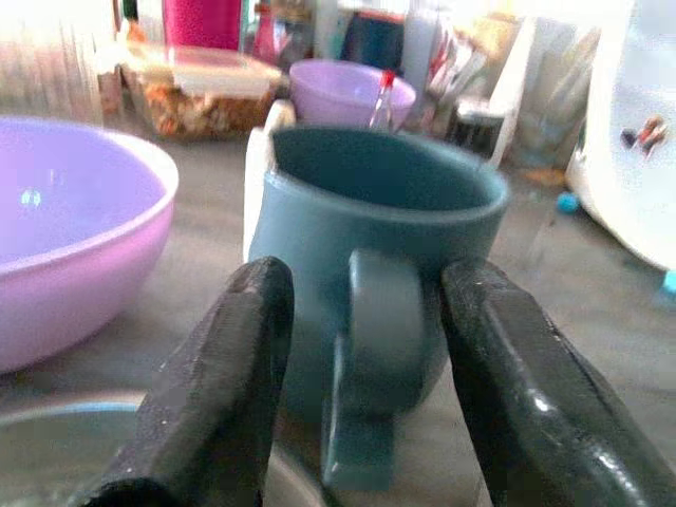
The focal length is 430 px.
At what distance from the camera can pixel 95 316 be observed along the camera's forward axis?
0.462 ft

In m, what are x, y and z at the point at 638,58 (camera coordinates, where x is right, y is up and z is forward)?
(0.202, 0.126, 0.287)

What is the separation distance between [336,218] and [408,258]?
20mm

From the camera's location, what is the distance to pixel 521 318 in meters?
0.07

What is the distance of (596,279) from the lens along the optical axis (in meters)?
0.28

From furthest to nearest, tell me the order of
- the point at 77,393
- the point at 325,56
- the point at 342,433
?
the point at 325,56 → the point at 77,393 → the point at 342,433

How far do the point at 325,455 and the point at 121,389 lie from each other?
86 millimetres

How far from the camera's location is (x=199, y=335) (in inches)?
2.58

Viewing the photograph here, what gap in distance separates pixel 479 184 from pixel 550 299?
0.429 ft

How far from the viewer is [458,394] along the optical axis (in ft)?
0.27

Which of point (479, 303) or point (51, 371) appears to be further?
point (51, 371)

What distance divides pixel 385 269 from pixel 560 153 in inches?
19.49

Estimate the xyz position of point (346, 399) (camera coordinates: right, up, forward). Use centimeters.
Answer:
(0.2, -3.2, 8.9)

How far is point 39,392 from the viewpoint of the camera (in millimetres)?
142

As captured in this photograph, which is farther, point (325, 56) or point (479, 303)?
point (325, 56)

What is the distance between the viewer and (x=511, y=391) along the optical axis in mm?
58

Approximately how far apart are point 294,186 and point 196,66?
0.31 meters

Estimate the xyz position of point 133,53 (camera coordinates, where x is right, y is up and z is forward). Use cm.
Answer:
(-17.2, 16.4, 36.1)

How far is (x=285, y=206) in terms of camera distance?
111 mm

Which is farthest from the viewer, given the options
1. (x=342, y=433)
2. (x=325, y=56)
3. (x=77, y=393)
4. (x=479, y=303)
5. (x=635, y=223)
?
(x=325, y=56)

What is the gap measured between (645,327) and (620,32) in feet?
0.66

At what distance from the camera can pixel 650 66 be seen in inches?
11.19

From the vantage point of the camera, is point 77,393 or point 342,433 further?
point 77,393
